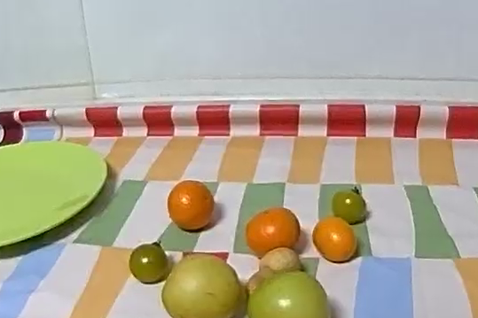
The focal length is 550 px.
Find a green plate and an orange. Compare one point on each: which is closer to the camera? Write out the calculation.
Green plate: pixel (6, 196), depth ≈ 52.0 cm
Orange: pixel (272, 228), depth ≈ 40.1 cm
Depths: 40.1 < 52.0
Closer to the camera: orange
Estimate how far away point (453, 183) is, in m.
0.501
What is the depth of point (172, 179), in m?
0.543
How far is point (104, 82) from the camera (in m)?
0.645
